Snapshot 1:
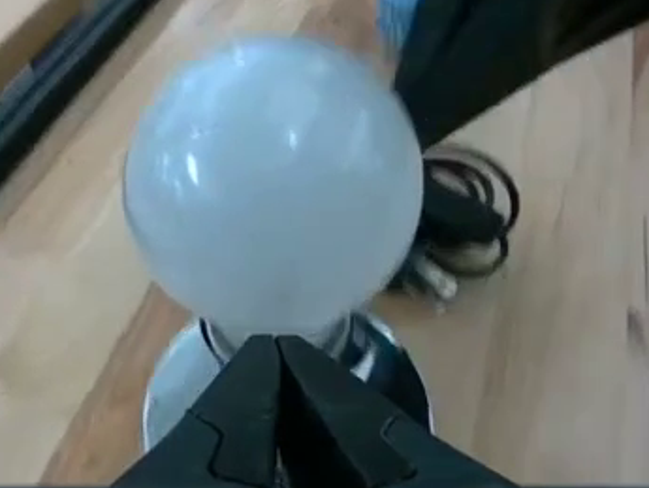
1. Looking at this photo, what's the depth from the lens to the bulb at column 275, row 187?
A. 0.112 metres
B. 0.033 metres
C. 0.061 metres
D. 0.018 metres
A
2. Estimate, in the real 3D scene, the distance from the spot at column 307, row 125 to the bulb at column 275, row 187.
0.013 metres
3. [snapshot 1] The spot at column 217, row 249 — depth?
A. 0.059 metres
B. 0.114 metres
B
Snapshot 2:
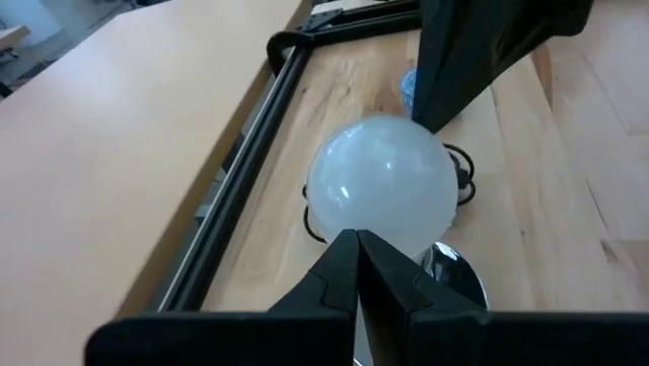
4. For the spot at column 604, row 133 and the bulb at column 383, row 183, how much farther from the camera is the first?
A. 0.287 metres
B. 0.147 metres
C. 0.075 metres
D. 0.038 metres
B
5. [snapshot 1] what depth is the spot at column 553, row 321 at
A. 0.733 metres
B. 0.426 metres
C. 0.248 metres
C
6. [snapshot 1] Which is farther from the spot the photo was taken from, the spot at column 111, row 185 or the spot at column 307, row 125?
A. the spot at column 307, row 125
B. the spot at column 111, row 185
B
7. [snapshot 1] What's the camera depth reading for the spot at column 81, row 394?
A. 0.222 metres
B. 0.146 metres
A
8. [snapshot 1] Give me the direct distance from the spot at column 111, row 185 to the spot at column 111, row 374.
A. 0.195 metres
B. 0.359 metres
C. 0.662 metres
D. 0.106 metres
D
